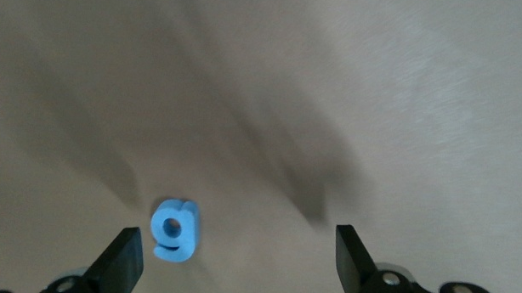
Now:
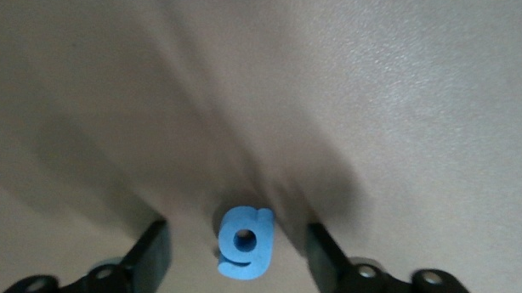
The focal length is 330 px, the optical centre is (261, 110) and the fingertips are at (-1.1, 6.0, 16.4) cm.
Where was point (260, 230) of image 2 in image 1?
[184, 220]
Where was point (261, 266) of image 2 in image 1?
[188, 250]
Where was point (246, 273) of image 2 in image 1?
[176, 256]
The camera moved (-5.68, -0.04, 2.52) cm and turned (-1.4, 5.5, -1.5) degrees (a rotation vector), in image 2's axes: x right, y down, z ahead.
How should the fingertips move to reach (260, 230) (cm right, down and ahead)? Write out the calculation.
Same point in image 1: (184, 220)
Lens distortion: small
With the camera's turn undone = (184, 220) rotated by (1.4, -5.5, 1.5) degrees = (148, 212)
Parallax in x = 148 - 260 = -112 px
Pixels from centre = 148 - 261 = -113 px
Depth = (focal length * move right - pixels from centre * move ahead) / parallax = (330 * (-5.68) - (-113) * 2.52) / (-112) = (-1874.4 - (-284.76)) / (-112) = -1589.64 / (-112) = 14.2 cm
Right of the camera = (x - centre x) * depth / focal length = (260 - 261) * 14.2 / 330 = 0.0 cm
Down from the camera = (y - centre y) * depth / focal length = (230 - 110) * 14.2 / 330 = 5.2 cm
Offset = (right, down, depth) - fingertips = (0.0, 5.2, 14.2) - (-1.1, 6.0, 16.4) = (1.1, -0.8, -2.2) cm
Is that point where the fingertips would close? maybe
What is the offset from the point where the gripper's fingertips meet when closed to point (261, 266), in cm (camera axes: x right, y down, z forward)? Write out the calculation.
Same point in image 1: (188, 250)
Lens distortion: small
With the camera's turn undone = (188, 250) rotated by (1.4, -5.5, 1.5) degrees = (151, 242)
Parallax in x = 151 - 261 = -110 px
Pixels from centre = 151 - 261 = -110 px
Depth = (focal length * move right - pixels from centre * move ahead) / parallax = (330 * (-5.68) - (-110) * 2.52) / (-110) = (-1874.4 - (-277.2)) / (-110) = -1597.2 / (-110) = 14.5 cm
Right of the camera = (x - centre x) * depth / focal length = (261 - 261) * 14.5 / 330 = 0.0 cm
Down from the camera = (y - centre y) * depth / focal length = (266 - 110) * 14.5 / 330 = 6.9 cm
Offset = (right, down, depth) - fingertips = (0.0, 6.9, 14.5) - (-1.1, 6.0, 16.4) = (1.1, 0.9, -1.9) cm
Is that point where the fingertips would close? yes
